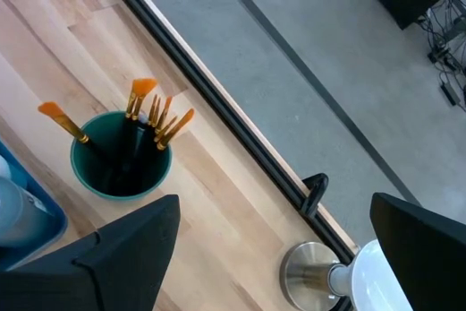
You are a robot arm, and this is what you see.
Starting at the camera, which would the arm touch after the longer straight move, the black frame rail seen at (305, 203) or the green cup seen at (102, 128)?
the black frame rail

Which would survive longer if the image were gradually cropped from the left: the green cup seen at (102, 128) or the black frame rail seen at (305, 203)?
the black frame rail

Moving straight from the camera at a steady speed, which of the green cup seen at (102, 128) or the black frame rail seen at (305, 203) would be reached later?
the black frame rail

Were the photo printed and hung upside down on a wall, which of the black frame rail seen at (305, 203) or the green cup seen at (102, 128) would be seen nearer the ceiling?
the black frame rail

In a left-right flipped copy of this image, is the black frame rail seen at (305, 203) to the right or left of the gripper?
left

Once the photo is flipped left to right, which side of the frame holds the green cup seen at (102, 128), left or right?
right

